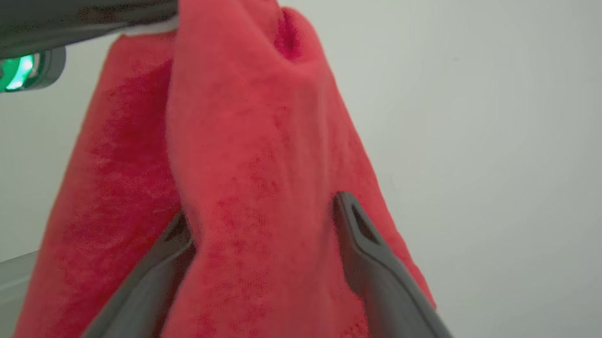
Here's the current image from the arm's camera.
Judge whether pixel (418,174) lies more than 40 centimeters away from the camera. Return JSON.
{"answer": true}
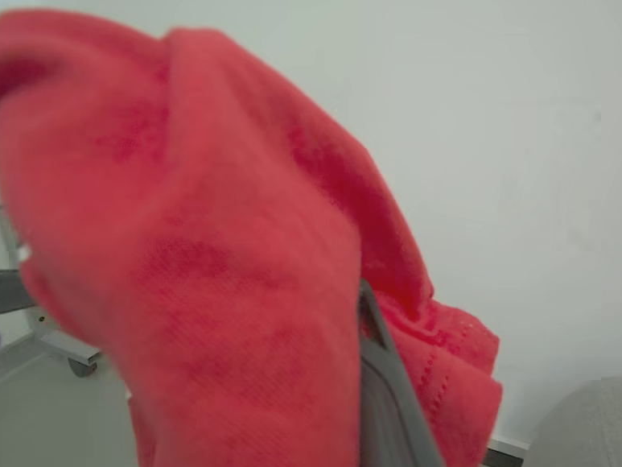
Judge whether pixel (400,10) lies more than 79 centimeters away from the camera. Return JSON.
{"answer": false}
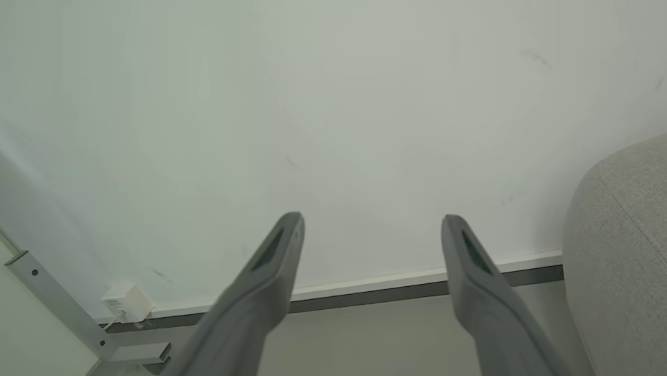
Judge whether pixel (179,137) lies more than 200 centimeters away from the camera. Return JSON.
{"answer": false}
